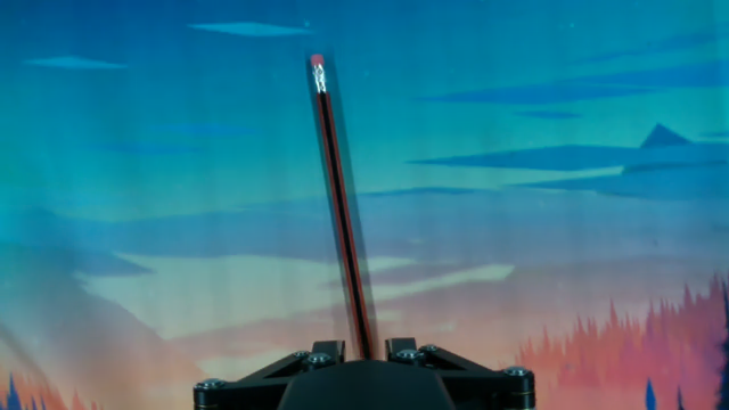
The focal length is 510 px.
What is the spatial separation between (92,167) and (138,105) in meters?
0.044

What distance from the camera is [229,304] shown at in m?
0.294

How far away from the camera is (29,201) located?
0.959ft

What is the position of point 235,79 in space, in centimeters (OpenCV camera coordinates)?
(-7.4, -7.4, 28.6)

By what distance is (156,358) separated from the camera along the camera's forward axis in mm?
296

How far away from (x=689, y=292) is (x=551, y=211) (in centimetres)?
8.8

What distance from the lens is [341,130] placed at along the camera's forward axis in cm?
28.6

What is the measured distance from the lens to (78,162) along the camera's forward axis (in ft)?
0.953

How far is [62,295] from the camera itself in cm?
29.5

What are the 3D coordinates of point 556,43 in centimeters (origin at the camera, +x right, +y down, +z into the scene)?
(10.2, -9.1, 27.9)

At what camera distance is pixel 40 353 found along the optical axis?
297mm

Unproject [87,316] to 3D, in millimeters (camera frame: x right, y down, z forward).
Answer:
(-161, 59, 295)

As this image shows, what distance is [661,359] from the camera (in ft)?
0.941

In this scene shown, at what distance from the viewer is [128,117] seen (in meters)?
0.288

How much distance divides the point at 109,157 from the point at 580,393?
0.968 feet

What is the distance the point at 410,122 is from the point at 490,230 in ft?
0.245

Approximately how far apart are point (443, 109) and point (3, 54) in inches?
9.79

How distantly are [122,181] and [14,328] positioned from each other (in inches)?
4.23
